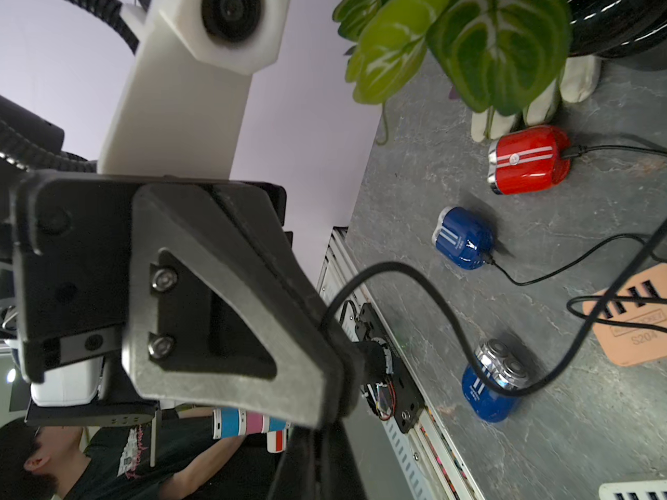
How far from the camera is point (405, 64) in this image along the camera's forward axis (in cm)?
12.4

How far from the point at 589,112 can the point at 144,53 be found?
0.350 metres

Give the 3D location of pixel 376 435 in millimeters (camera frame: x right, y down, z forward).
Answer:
(70, 289, 603)

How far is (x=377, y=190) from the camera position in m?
0.626

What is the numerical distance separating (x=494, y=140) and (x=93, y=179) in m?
0.363

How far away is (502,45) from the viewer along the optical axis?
0.125m

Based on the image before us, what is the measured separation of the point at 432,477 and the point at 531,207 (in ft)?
1.131

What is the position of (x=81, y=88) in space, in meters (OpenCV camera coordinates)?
(-0.388, -0.232, 0.504)

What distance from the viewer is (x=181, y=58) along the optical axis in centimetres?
9.1

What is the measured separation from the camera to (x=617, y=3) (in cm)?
20.1

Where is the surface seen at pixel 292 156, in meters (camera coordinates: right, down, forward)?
(-0.080, -0.170, 0.665)

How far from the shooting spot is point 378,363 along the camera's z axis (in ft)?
1.847

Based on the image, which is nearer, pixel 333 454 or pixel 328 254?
pixel 333 454

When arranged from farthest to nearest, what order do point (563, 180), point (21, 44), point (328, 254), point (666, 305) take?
point (328, 254), point (21, 44), point (563, 180), point (666, 305)

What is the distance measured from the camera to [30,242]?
0.083 meters

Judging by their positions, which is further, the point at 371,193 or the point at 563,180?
the point at 371,193

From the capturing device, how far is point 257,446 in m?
1.024

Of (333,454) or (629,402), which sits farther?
(629,402)

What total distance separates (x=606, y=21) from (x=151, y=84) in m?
0.253

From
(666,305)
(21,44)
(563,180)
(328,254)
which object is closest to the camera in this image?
(666,305)

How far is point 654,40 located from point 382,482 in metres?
0.608

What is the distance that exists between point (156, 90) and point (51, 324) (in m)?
0.066

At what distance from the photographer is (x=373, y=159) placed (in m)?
0.644
